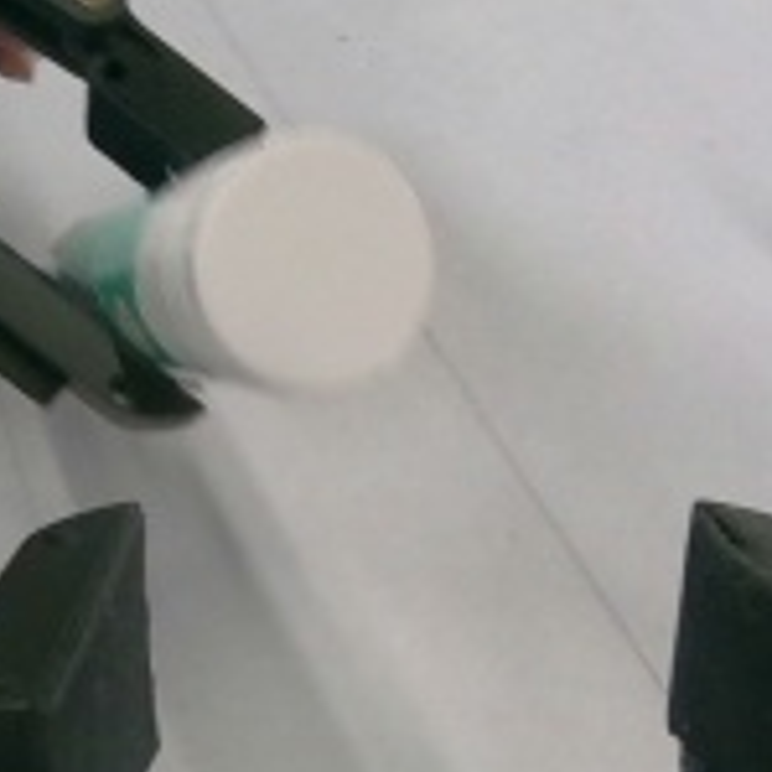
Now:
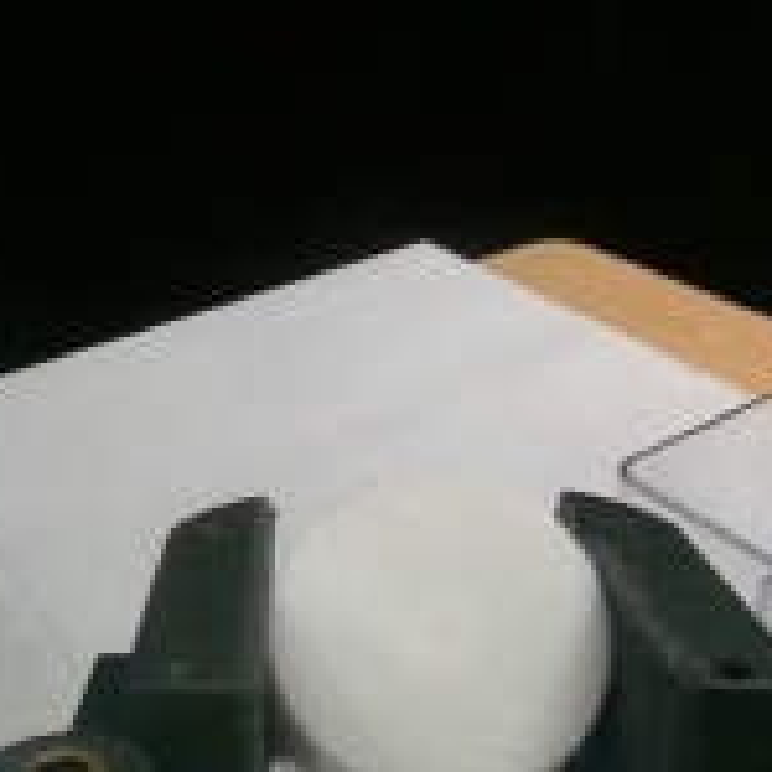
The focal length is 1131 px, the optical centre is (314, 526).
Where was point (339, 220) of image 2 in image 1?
out of view
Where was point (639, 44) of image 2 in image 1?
out of view
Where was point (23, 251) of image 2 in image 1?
out of view
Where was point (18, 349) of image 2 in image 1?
out of view
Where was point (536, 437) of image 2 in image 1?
out of view
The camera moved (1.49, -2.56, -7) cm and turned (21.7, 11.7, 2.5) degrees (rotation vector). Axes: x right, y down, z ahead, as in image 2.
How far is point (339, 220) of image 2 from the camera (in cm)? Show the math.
Same point in image 1: out of view, so can't triangulate
Depth ≈ 112.3 cm
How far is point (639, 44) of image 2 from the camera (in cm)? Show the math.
Same point in image 1: out of view, so can't triangulate
Depth ≈ 123.3 cm
